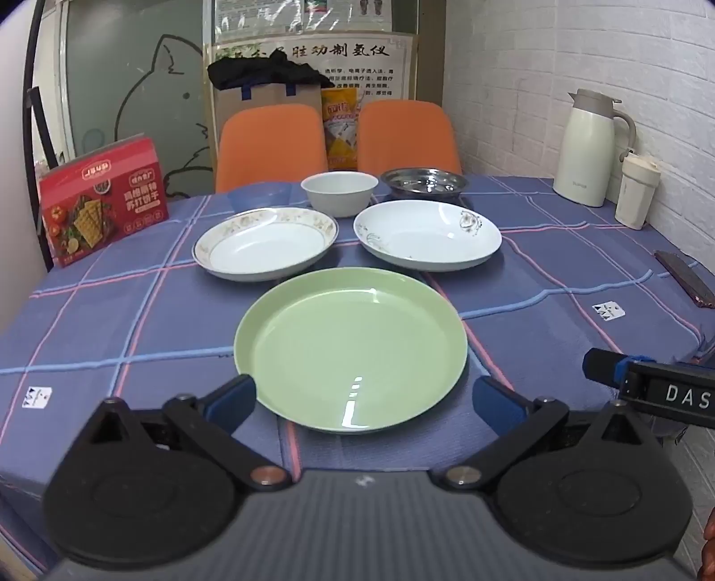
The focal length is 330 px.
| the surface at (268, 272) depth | 30.3 cm |
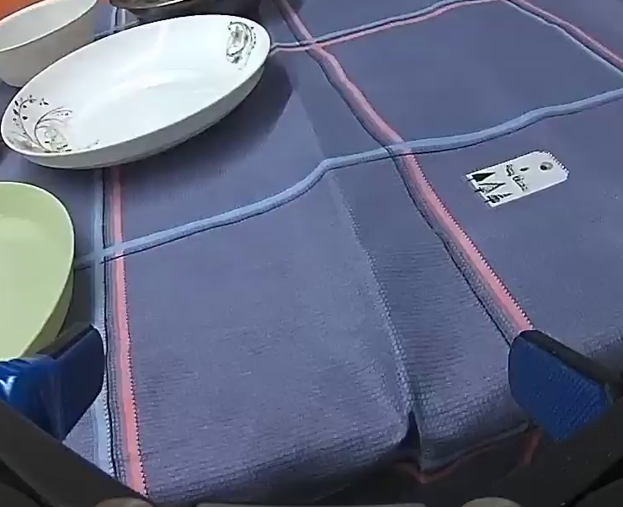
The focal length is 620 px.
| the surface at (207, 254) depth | 27.2 cm |
